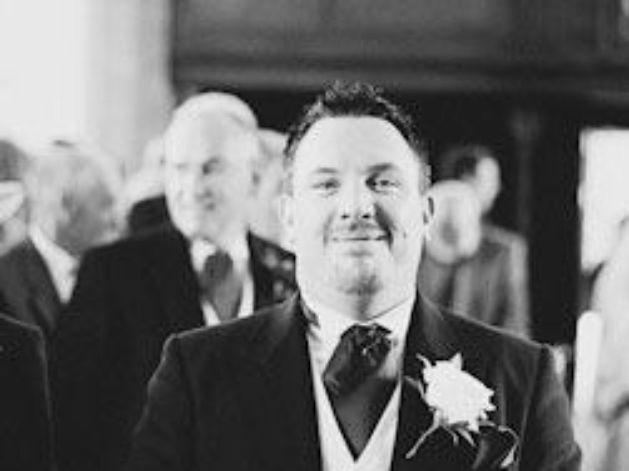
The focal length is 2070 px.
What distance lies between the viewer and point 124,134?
1465 centimetres

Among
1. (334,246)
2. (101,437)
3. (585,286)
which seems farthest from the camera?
(585,286)

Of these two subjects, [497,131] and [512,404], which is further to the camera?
[497,131]

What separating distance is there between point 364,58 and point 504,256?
5936 mm

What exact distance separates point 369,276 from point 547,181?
485 inches

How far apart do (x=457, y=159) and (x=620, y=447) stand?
2083 mm

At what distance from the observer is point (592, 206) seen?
15511 millimetres

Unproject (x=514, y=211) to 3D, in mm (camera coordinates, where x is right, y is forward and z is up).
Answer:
(1490, 15327, 177)

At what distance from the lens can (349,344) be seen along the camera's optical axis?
327 centimetres

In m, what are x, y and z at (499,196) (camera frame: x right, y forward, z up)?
(1.39, 15.52, 0.29)

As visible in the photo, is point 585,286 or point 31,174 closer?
point 31,174

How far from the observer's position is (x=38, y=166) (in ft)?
26.8

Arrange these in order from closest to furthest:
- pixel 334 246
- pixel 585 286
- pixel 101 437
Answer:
pixel 334 246 < pixel 101 437 < pixel 585 286

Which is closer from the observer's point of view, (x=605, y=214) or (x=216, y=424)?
(x=216, y=424)

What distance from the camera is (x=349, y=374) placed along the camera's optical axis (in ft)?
10.8

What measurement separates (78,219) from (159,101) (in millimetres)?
7462

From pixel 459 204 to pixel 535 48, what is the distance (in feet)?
19.8

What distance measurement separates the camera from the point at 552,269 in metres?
15.3

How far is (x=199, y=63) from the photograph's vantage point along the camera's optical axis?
15.1 m

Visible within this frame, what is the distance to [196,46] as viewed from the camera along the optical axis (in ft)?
49.7

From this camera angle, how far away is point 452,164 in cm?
1076

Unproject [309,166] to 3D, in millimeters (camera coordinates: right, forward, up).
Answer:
(-8, 3250, 108)

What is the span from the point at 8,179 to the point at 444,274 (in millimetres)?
2566
